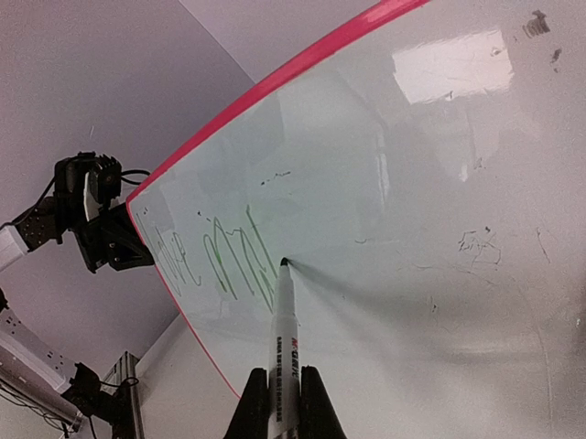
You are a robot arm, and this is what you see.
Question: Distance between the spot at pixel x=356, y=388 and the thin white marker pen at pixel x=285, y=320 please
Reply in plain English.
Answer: approx 0.084 m

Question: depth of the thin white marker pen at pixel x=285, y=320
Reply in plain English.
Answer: That's 0.112 m.

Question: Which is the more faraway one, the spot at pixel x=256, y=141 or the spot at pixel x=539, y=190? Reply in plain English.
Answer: the spot at pixel x=256, y=141

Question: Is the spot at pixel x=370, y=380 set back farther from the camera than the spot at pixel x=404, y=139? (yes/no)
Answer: Yes

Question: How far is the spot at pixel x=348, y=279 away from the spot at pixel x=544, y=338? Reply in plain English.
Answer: Around 0.080 m, point to point.

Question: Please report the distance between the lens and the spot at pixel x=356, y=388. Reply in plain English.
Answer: Looks like 0.158 m.

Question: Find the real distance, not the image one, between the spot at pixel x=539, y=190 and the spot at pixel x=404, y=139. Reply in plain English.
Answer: Just about 0.041 m.

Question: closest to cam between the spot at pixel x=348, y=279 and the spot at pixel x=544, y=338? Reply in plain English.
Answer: That's the spot at pixel x=544, y=338.

